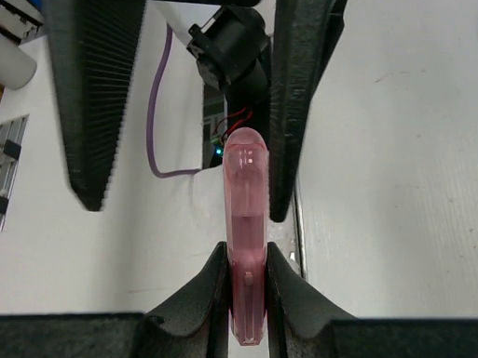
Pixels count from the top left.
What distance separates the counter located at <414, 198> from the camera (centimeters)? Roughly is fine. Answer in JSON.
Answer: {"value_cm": 40}
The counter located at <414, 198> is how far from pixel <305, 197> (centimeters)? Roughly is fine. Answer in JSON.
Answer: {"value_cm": 12}
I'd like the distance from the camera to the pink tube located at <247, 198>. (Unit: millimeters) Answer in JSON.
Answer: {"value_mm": 111}
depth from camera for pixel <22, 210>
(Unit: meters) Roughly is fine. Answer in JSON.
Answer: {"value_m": 0.63}
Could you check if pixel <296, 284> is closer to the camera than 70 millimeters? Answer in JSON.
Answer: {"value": false}
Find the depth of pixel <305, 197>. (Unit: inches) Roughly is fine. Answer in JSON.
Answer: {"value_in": 18}
